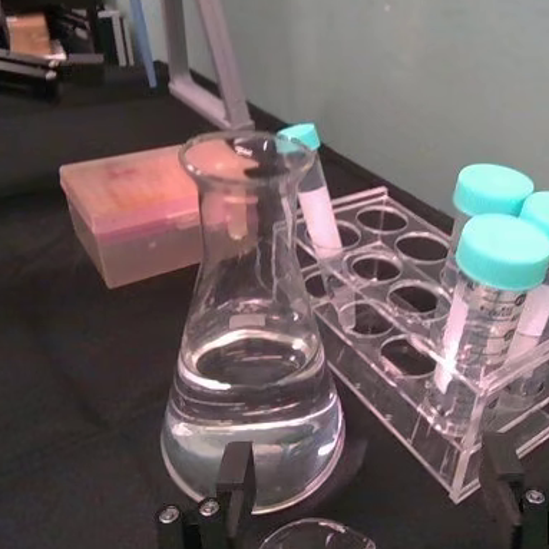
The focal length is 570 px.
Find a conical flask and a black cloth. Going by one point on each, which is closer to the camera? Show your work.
Conical flask: pixel (252, 380), depth ≈ 21.6 cm
Black cloth: pixel (29, 373), depth ≈ 30.0 cm
Depths: 21.6 < 30.0
Answer: conical flask
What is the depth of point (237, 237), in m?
0.188
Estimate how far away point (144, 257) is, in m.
0.371
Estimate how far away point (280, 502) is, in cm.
24.1
